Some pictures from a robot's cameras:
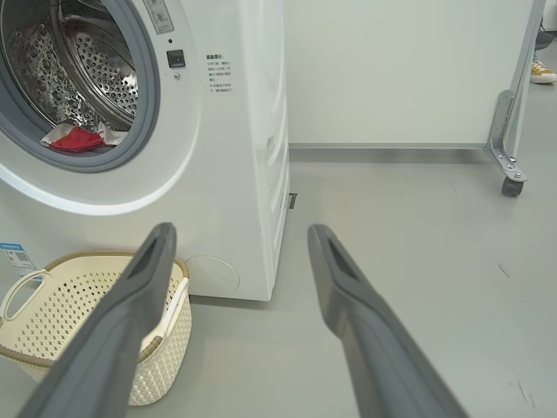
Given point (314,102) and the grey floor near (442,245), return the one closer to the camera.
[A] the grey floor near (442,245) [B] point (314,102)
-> [A] the grey floor near (442,245)
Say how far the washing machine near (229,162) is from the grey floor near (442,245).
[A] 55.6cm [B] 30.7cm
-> [A] 55.6cm
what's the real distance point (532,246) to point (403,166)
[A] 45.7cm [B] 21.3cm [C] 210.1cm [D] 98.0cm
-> [A] 45.7cm
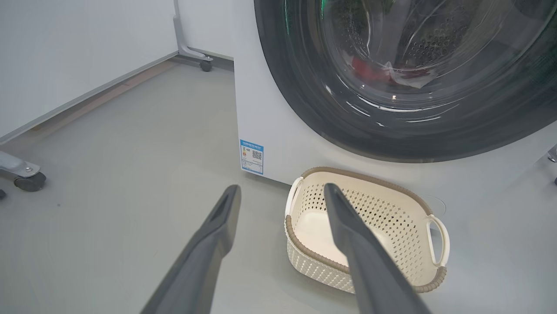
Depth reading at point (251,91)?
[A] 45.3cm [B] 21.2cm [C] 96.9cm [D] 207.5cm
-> [A] 45.3cm
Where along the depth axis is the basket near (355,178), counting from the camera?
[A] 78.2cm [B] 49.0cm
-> [B] 49.0cm
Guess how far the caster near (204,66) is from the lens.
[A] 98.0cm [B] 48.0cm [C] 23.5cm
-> [A] 98.0cm
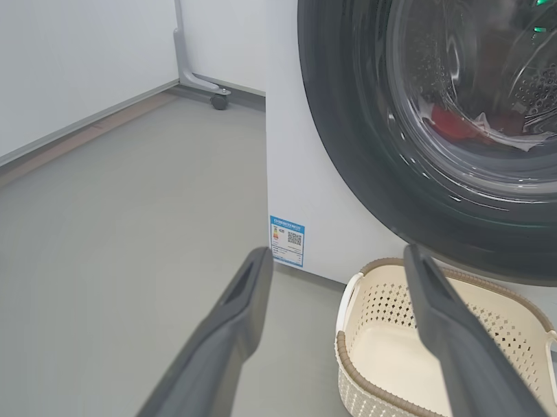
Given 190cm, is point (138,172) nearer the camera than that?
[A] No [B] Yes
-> [B] Yes
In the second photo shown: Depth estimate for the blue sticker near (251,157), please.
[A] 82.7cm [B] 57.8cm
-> [B] 57.8cm
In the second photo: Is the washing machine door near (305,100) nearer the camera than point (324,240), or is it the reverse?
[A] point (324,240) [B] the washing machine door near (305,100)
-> [B] the washing machine door near (305,100)
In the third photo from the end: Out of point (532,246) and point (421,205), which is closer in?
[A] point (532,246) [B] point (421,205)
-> [A] point (532,246)
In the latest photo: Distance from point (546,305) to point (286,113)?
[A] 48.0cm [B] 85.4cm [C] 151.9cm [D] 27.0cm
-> [A] 48.0cm
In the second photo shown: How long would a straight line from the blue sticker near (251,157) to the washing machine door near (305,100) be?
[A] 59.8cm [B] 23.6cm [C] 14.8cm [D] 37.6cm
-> [B] 23.6cm
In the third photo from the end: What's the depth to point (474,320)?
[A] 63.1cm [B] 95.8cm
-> [A] 63.1cm
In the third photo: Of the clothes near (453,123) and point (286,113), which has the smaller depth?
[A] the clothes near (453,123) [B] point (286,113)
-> [A] the clothes near (453,123)
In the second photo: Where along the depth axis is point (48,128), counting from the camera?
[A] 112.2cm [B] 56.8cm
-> [B] 56.8cm
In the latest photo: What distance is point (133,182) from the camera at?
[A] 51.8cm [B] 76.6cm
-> [B] 76.6cm
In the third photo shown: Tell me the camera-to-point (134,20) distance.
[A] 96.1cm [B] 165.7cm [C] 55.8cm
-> [A] 96.1cm
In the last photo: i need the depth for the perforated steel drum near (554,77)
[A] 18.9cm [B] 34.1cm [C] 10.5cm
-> [B] 34.1cm
